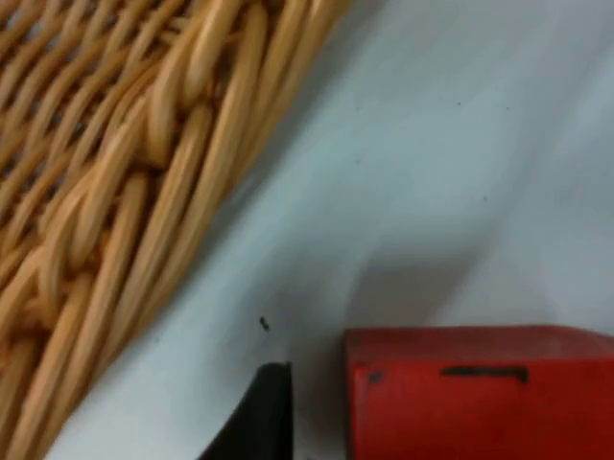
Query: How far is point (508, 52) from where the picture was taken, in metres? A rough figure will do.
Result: about 0.13 m
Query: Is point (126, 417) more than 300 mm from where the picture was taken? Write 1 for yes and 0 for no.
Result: 0
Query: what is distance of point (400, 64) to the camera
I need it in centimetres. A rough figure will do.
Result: about 14 cm
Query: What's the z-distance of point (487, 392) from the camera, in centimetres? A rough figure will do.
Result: about 8 cm
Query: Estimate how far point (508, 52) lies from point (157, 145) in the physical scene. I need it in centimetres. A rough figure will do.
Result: about 10 cm
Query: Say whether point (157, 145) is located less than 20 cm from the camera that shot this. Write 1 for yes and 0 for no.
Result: 1
